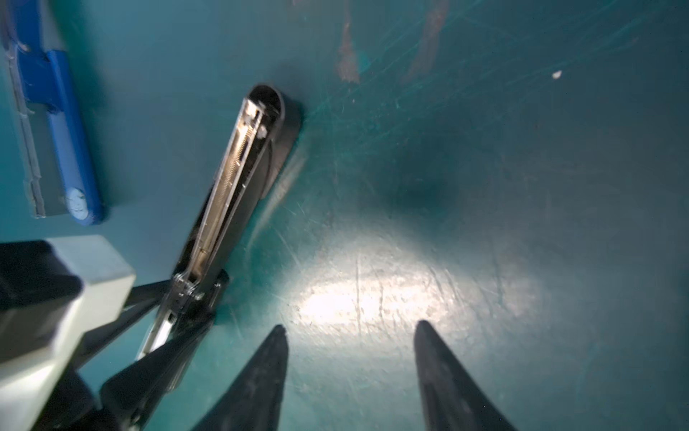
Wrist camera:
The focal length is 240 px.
Is the surface at [120, 35] less than 10 cm from the camera?
Answer:
no
The surface at [67, 408] and the surface at [202, 266]: which one is nearer to the camera?
Answer:
surface at [67, 408]
Camera-to-surface at [428, 94] range, in cm?
Answer:
12.6
Give the depth of the surface at [368, 402] relative to the camera. Measure in cm.
Answer:
16.3
Compare the surface at [525, 144] with the surface at [330, 26]: which one is closer to the camera?
Answer:
surface at [525, 144]
